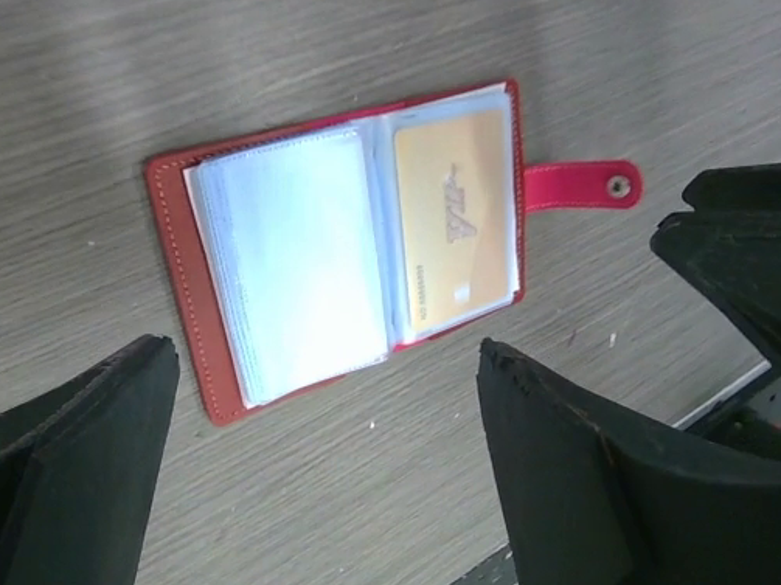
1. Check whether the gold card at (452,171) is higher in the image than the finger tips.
yes
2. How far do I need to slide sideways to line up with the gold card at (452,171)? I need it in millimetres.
right by 50
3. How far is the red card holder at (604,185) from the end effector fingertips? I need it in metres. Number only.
0.17
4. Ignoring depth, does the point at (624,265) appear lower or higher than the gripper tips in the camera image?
higher
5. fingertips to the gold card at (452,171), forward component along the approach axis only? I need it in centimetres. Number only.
11
